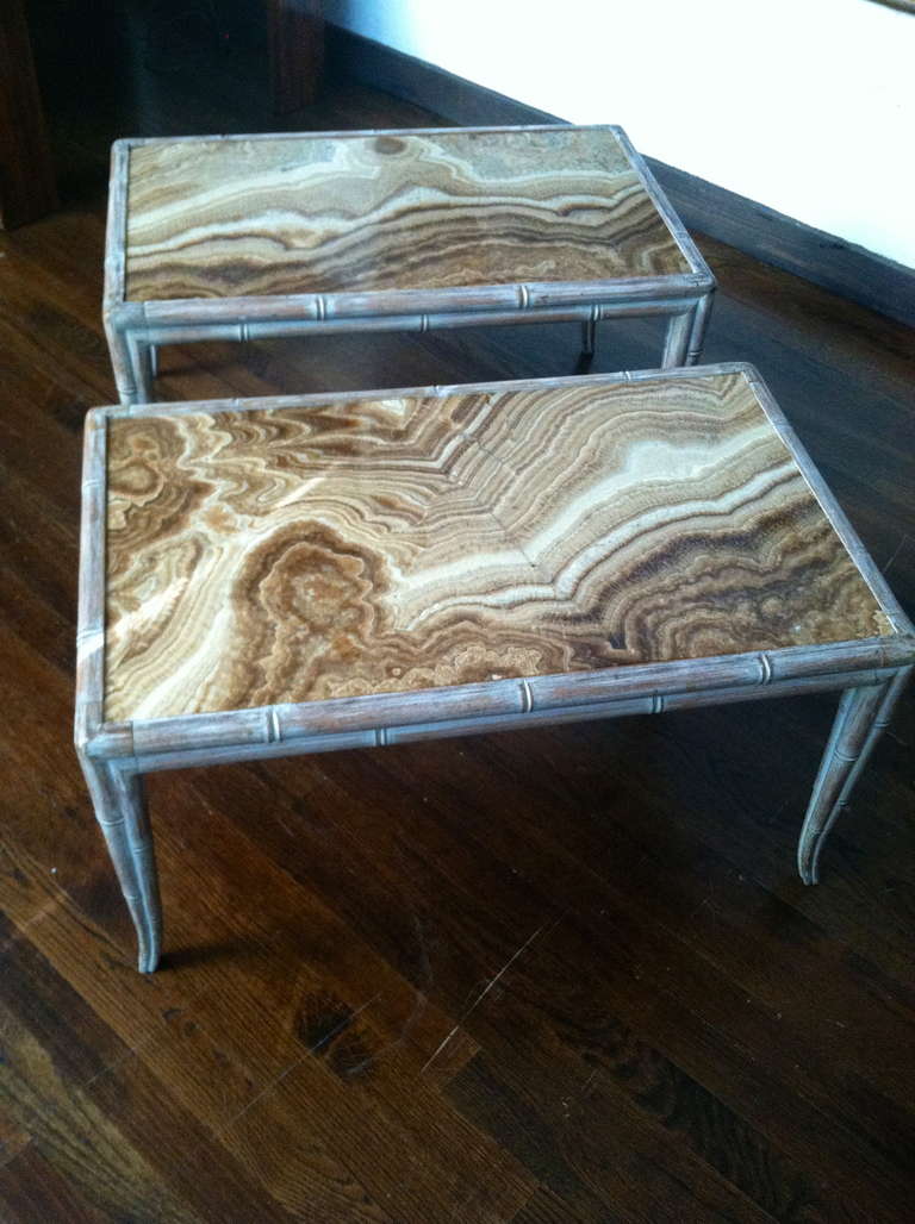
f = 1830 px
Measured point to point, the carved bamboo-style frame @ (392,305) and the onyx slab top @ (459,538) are 0.4 meters apart.
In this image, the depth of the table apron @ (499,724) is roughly 1.7 meters.
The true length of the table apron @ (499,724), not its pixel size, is 0.7 meters.
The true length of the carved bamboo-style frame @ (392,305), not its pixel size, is 0.7 meters.
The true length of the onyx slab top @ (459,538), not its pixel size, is 0.7 meters.
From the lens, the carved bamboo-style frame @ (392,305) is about 2.0 meters away.
